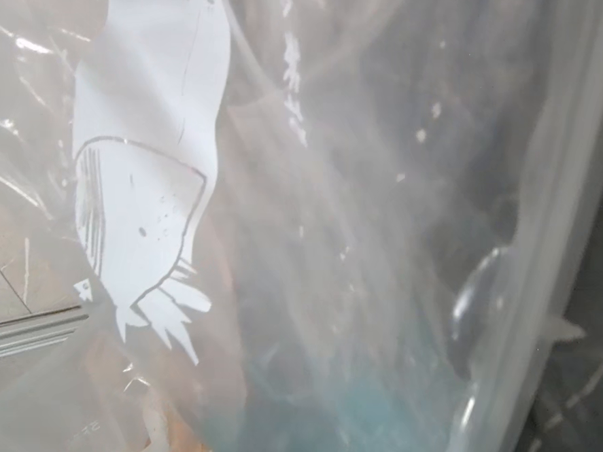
Work out how far the surface at (160, 180) is from the camera's viewpoint.
(a) 3.7 in
(b) 7.3 in
Answer: b
What is the distance between the camera and the surface at (423, 11)?
(a) 1.0 in
(b) 1.8 in
(c) 6.0 in
(d) 3.3 in
Answer: d
Judge whether the surface at (601, 289) lies more than 3 in away from the camera.
(a) Yes
(b) No
Answer: b
How far do you reckon the surface at (402, 7) is from the surface at (334, 130)?
(a) 1.3 in
(b) 5.2 in
(c) 2.6 in
Answer: a
